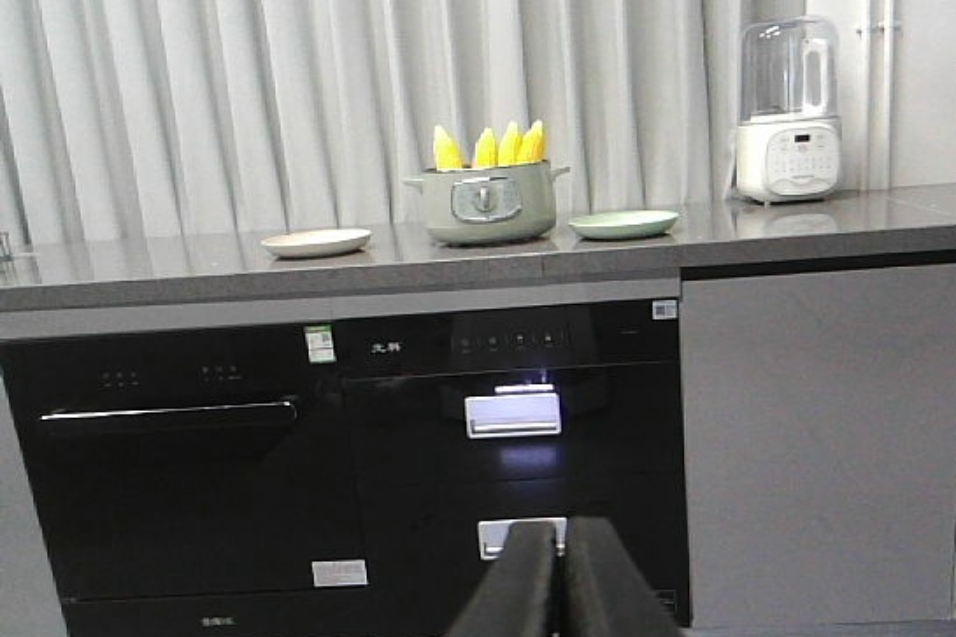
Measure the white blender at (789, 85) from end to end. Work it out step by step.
Physical size ~ 36.5 cm
Edge pixels: (789, 20), (789, 199)
Size in pixels = 199 - 20 = 179 px
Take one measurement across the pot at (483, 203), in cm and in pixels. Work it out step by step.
Physical size ~ 23.3 cm
Edge pixels: (423, 208), (554, 199)
Size in pixels = sqrt((554 - 423)**2 + (208 - 199)**2) = 131 px
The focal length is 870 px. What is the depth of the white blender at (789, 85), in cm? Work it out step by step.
Depth = focal length * physical size / size in pixels = 870 * 36.5 / 179 = 177.4 cm
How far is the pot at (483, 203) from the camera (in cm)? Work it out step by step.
Depth = focal length * physical size / size in pixels = 870 * 23.3 / 131 = 154.7 cm
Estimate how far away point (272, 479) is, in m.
1.557
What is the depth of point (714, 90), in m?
1.943
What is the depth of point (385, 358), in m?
1.488
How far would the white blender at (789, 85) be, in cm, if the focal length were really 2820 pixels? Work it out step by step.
Depth = focal length * physical size / size in pixels = 2820 * 36.5 / 179 = 575.0 cm
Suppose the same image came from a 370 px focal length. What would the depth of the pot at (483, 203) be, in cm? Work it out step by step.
Depth = focal length * physical size / size in pixels = 370 * 23.3 / 131 = 65.8 cm
